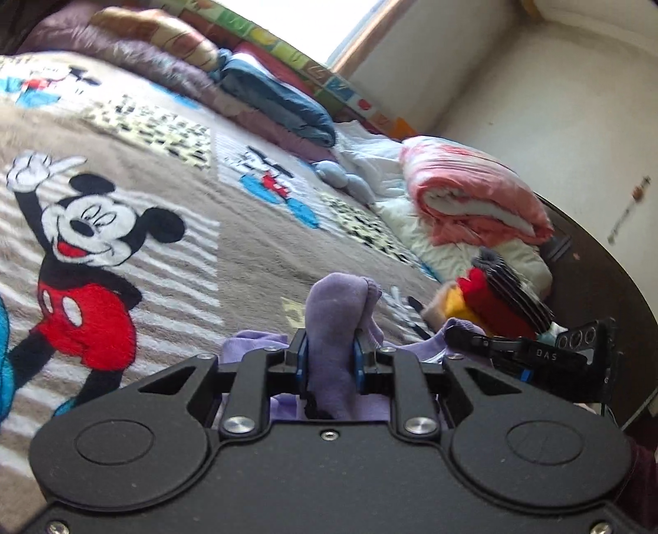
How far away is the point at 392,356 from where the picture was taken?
9.9 cm

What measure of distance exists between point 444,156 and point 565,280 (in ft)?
2.36

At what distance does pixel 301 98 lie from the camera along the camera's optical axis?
1.13m

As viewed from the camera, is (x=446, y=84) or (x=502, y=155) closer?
(x=502, y=155)

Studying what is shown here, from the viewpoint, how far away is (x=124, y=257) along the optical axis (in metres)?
0.23

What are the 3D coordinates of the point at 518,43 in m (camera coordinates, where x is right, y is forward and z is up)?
(1.329, 1.419, 1.563)

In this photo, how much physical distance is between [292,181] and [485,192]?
2.097 feet

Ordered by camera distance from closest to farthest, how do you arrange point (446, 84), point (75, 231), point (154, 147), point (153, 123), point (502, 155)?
1. point (75, 231)
2. point (154, 147)
3. point (153, 123)
4. point (502, 155)
5. point (446, 84)

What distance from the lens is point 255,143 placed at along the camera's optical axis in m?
0.89

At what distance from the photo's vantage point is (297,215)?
1.962 ft

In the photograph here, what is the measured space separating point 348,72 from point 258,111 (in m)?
0.79

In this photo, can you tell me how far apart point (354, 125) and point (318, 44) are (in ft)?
1.82

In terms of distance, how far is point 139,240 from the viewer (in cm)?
25.9

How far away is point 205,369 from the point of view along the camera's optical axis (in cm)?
8.4

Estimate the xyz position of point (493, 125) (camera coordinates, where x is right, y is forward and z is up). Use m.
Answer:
(1.001, 1.547, 0.856)

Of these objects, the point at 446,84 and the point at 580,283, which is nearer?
the point at 580,283

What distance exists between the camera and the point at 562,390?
0.630 ft

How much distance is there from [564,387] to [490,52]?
2.36 m

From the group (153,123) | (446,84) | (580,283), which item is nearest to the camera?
(153,123)

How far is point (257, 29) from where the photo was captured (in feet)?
3.73

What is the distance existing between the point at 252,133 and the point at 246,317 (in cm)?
88.6

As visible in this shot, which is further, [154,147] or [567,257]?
[567,257]

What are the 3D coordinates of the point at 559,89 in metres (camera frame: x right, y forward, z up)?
(1.334, 1.179, 1.017)
